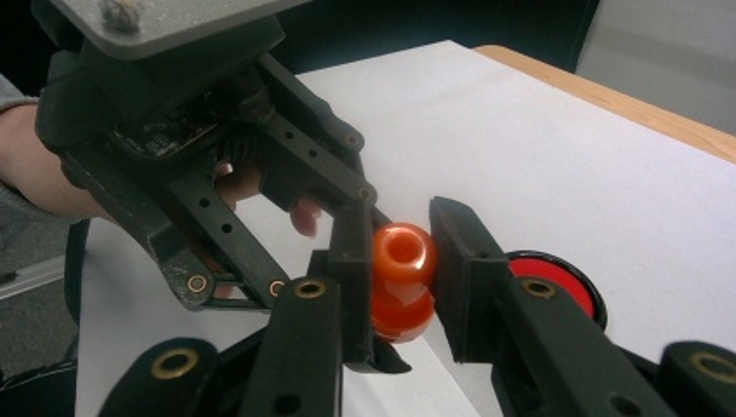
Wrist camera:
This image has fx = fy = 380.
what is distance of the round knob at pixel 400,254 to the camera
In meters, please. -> 0.090
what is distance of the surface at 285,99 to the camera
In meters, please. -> 0.139
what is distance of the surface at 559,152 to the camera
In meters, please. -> 0.347
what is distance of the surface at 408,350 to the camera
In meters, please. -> 0.206
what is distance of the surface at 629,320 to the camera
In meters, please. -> 0.215
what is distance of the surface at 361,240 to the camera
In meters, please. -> 0.081
